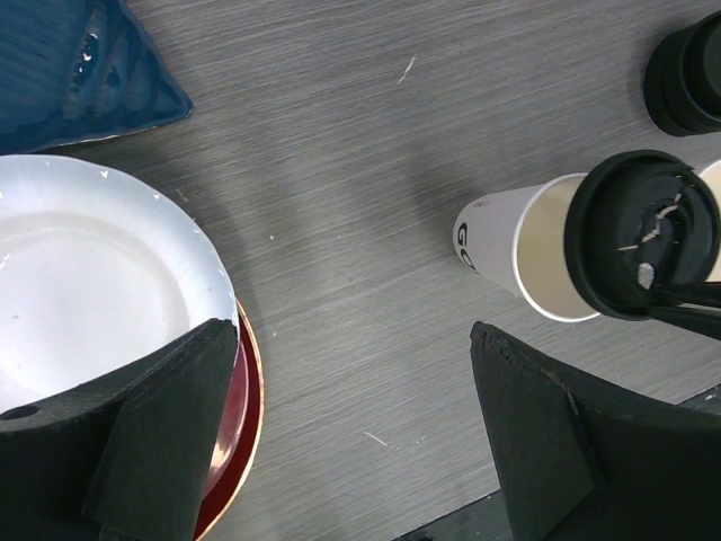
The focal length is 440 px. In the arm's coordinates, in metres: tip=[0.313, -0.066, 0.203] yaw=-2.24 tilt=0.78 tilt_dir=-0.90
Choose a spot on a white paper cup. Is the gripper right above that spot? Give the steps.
White paper cup: at (507, 231)
Where the gripper would land: (299, 266)
Offset right in the image ≈ 0.111 m
Offset up in the image ≈ 0.029 m
Image right, in the arm's axes = (cos(yaw), sin(yaw)) = (cos(-2.24), sin(-2.24)) = (-0.620, -0.784)
Image up, in the arm's axes = (-sin(yaw), cos(yaw)) = (0.784, -0.620)
Move = offset right · image right + offset up · image up = 0.111 · (-0.620, -0.784) + 0.029 · (0.784, -0.620) = (-0.046, -0.105) m
Target = tip + move = (0.313, -0.066) + (-0.046, -0.105) = (0.267, -0.171) m
Distance to move = √((-0.046)² + (-0.105)²) = 0.115 m
Lined up (within 0.02 m)? 0.115 ≥ 0.02, so no
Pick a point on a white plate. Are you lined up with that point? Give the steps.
White plate: at (110, 273)
Where the gripper would land: (299, 266)
Offset right in the image ≈ -0.125 m
Offset up in the image ≈ 0.000 m
Image right, in the arm's axes = (cos(yaw), sin(yaw)) = (cos(-2.24), sin(-2.24)) = (-0.620, -0.784)
Image up, in the arm's axes = (-sin(yaw), cos(yaw)) = (0.784, -0.620)
Move = offset right · image right + offset up · image up = -0.125 · (-0.620, -0.784) + 0.000 · (0.784, -0.620) = (0.077, 0.098) m
Target = tip + move = (0.313, -0.066) + (0.077, 0.098) = (0.390, 0.032) m
Distance to move = √(0.077² + 0.098²) = 0.125 m
Lined up (within 0.02 m)? 0.125 ≥ 0.02, so no
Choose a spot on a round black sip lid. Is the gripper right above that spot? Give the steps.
Round black sip lid: at (642, 211)
Where the gripper would land: (299, 266)
Offset right in the image ≈ 0.151 m
Offset up in the image ≈ 0.040 m
Image right, in the arm's axes = (cos(yaw), sin(yaw)) = (cos(-2.24), sin(-2.24)) = (-0.620, -0.784)
Image up, in the arm's axes = (-sin(yaw), cos(yaw)) = (0.784, -0.620)
Move = offset right · image right + offset up · image up = 0.151 · (-0.620, -0.784) + 0.040 · (0.784, -0.620) = (-0.062, -0.143) m
Target = tip + move = (0.313, -0.066) + (-0.062, -0.143) = (0.251, -0.209) m
Distance to move = √((-0.062)² + (-0.143)²) = 0.156 m
Lined up (within 0.02 m)? 0.156 ≥ 0.02, so no
